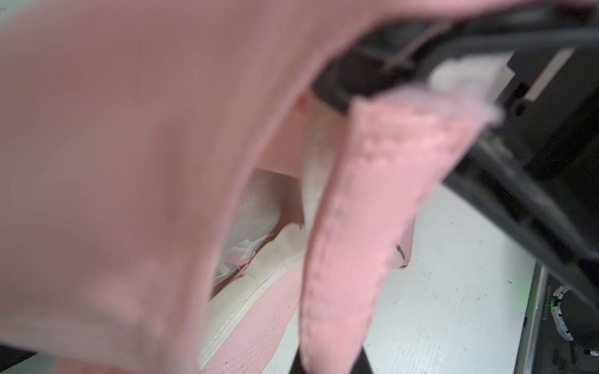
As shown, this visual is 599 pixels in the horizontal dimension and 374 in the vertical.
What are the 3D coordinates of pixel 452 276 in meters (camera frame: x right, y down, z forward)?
(0.194, 0.105, 0.367)

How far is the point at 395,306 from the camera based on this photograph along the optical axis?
34.9cm

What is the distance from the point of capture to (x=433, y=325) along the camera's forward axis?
34.4 cm

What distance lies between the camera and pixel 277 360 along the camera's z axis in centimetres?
31.9

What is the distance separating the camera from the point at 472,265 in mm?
375

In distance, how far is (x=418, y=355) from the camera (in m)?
0.331

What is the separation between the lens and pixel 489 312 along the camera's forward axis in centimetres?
35.3

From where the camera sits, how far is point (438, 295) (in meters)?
0.357

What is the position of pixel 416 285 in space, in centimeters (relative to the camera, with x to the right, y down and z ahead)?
(14.3, 11.1, 36.1)

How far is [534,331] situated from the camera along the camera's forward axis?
0.345 m

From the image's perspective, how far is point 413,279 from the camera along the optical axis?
1.192 feet
